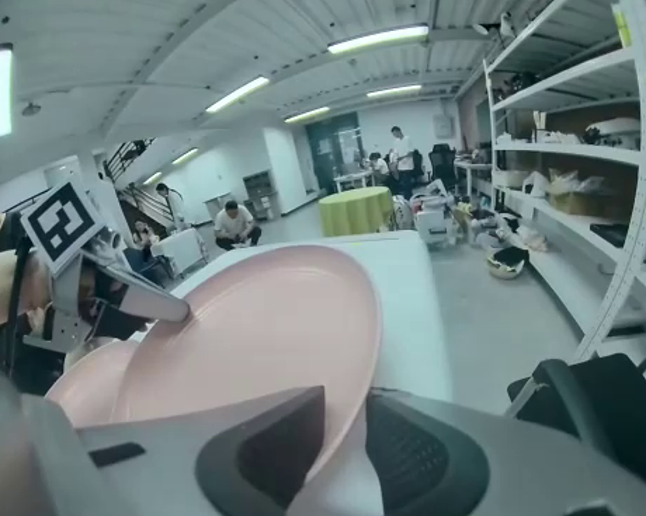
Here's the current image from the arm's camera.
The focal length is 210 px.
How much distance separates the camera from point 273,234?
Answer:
Roughly 172.9 in.
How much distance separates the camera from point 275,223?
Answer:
Roughly 210.2 in.
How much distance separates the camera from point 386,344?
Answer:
Roughly 8.0 in.
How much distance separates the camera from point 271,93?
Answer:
Roughly 160.3 in.
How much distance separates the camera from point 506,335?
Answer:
Roughly 38.3 in.
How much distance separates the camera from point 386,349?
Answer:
Roughly 7.7 in.
